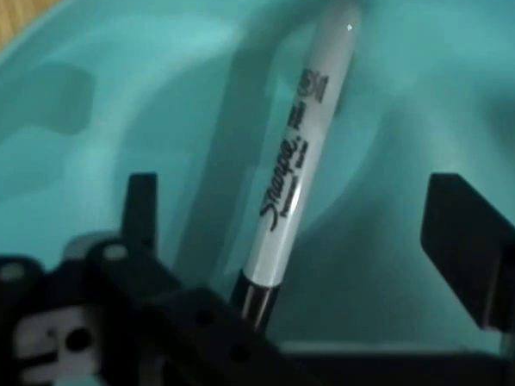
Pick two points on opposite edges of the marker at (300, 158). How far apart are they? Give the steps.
Real size ≈ 1.1 cm
Edge pixels: (278, 152), (318, 164)
Size in the image = √((318 − 278)² + (164 − 152)²) = 42 px
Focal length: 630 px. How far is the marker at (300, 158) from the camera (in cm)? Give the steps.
Depth = focal length × real size / size in the image = 630 × 1.1 / 42 = 16.5 cm
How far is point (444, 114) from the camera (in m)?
0.182
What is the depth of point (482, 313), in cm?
13.5
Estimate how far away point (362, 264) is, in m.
0.204
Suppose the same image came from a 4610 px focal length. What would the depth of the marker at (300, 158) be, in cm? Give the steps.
Depth = focal length × real size / size in the image = 4610 × 1.1 / 42 = 120.7 cm
